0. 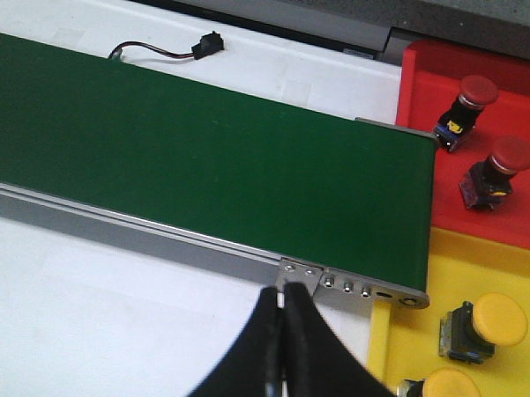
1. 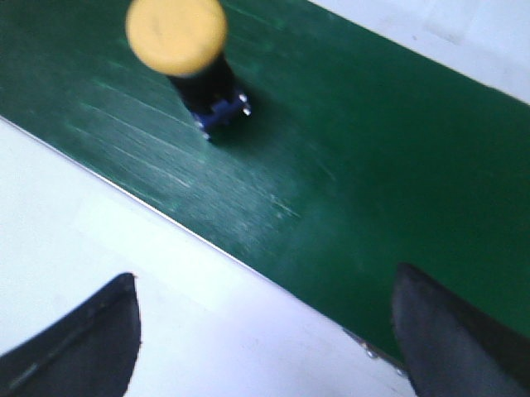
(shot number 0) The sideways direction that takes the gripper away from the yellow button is left.
